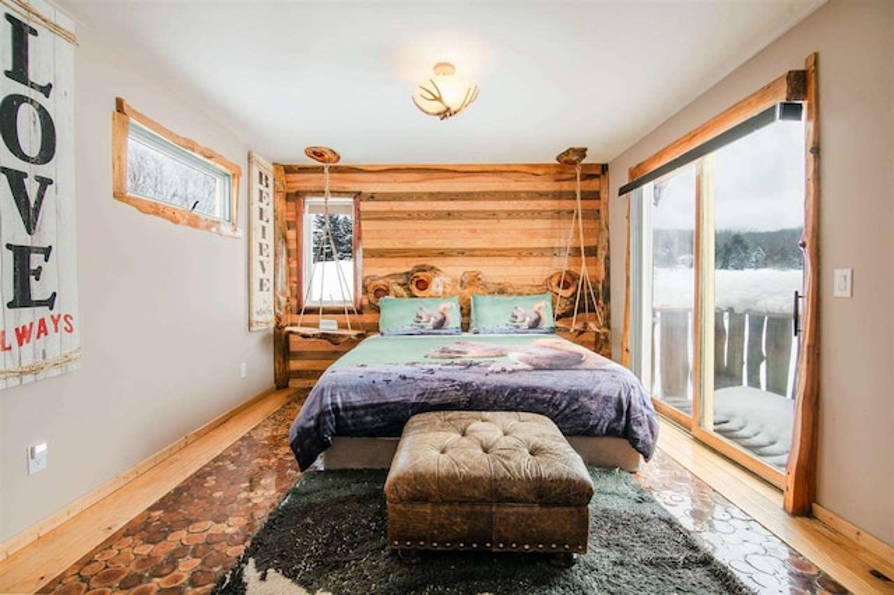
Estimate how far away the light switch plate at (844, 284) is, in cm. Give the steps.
Edge pixels: (843, 267), (842, 298)
Actual span ≈ 12.7 cm
Apparent span = √((843 − 842)² + (298 − 267)²) = 31 px
Focal length ≈ 400 px
Distance = focal length × actual span / apparent span = 400 × 12.7 / 31 = 163.9 cm
